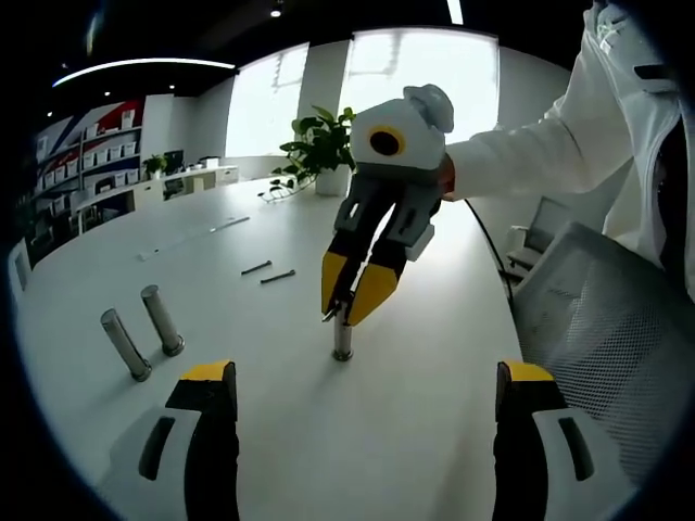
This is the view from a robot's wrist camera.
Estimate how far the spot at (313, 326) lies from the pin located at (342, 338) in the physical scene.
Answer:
The distance is about 57 mm.
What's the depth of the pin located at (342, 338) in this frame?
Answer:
Roughly 178 mm from the viewpoint.
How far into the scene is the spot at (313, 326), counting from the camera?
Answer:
Maybe 223 mm.
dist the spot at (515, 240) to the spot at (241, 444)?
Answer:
Roughly 2228 mm in a straight line.
